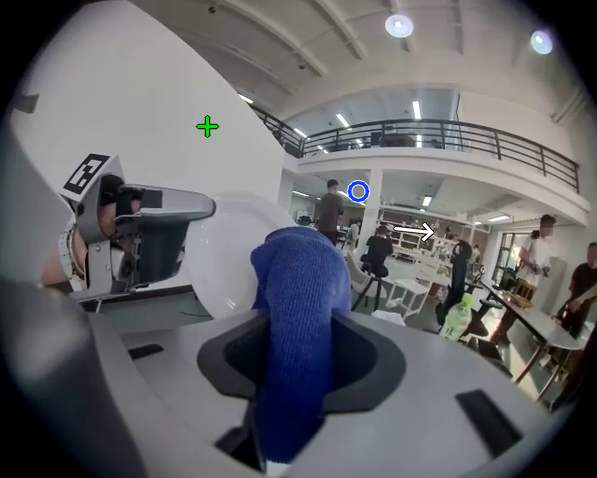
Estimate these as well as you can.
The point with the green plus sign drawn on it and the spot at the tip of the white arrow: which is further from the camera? The spot at the tip of the white arrow is farther.
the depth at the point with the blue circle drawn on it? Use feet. About 17.5 feet from the camera.
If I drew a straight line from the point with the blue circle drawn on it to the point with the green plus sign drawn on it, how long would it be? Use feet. Approximately 17.9 feet.
